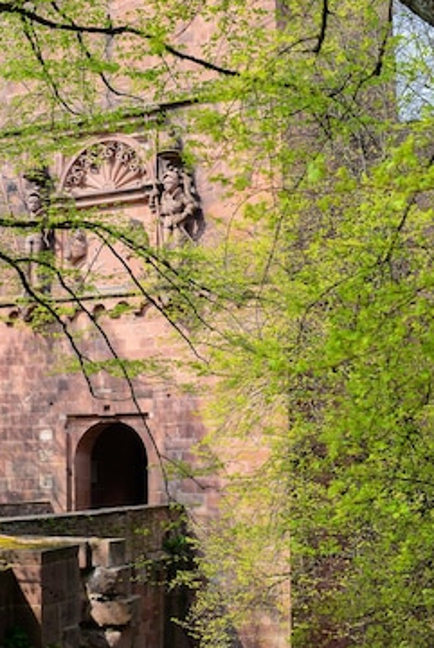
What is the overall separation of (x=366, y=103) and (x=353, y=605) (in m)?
6.46

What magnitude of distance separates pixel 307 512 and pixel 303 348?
3.57m

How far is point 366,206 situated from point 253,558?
362 inches

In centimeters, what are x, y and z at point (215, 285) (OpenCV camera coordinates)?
(-2, -37, 1014)

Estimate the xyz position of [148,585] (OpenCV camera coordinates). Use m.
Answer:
(-1.06, 4.06, 16.18)

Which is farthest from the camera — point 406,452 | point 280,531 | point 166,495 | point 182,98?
point 166,495

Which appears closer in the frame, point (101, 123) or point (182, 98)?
point (101, 123)

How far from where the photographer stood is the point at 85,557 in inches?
380

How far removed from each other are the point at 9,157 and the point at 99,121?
56.3 inches

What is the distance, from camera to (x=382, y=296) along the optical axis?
655cm

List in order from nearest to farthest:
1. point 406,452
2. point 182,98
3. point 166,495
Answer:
point 406,452, point 182,98, point 166,495

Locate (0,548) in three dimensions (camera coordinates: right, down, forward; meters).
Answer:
(-1.78, 1.85, 8.57)

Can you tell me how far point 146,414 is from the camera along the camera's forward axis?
17.9m

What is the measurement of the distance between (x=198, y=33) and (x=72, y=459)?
790 cm

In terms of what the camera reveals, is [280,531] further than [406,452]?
Yes

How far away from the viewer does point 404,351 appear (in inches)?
289

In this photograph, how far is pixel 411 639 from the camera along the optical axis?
43.8 feet

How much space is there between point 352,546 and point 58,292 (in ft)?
24.4

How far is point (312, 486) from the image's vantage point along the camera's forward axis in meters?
13.8

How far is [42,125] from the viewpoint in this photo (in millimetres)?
10353

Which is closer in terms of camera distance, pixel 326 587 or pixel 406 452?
pixel 406 452

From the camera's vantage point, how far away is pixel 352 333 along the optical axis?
6.17 meters

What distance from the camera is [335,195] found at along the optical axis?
7.48 m
